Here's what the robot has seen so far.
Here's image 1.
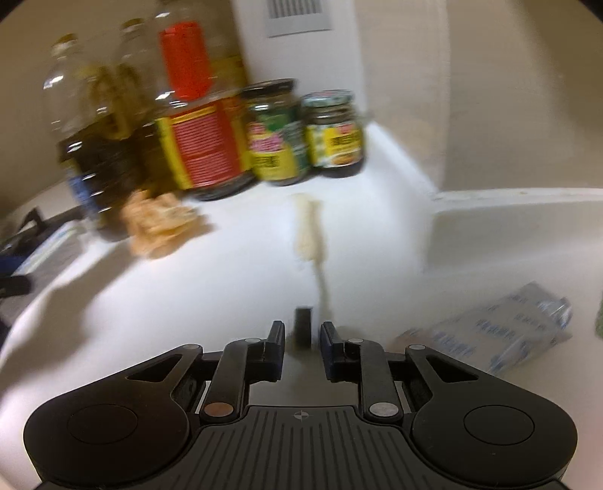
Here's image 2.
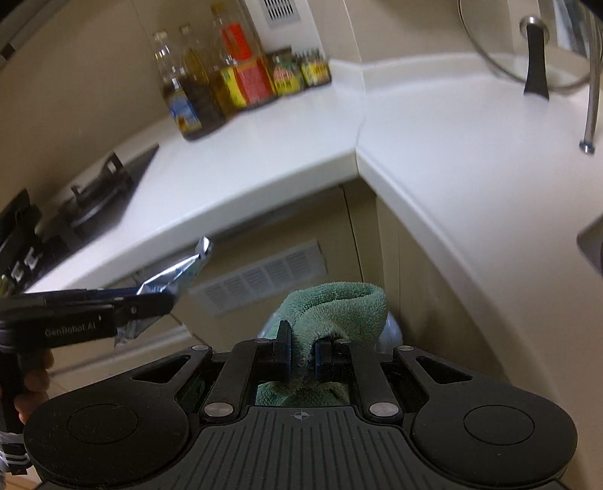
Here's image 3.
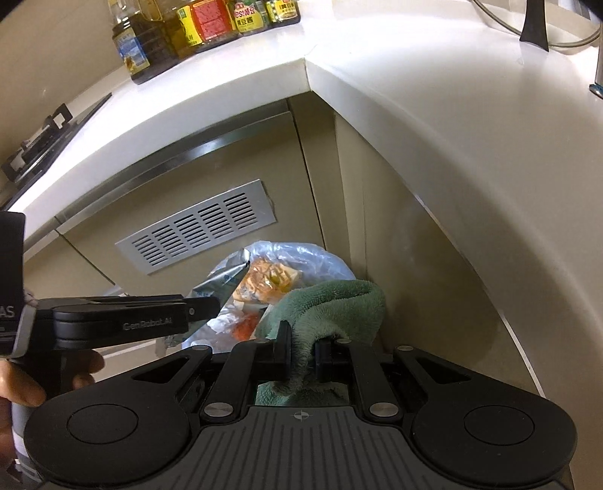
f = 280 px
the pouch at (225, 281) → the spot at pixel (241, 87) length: 270 millimeters
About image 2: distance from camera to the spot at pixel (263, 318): 542 millimeters
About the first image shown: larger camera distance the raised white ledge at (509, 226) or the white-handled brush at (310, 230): the white-handled brush
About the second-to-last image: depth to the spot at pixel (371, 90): 461 millimeters
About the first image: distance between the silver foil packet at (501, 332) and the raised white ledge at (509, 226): 94 millimeters
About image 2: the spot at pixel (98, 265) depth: 345 millimeters
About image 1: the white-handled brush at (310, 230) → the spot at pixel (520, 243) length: 191 millimeters
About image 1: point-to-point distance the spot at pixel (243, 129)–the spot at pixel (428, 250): 247 millimeters
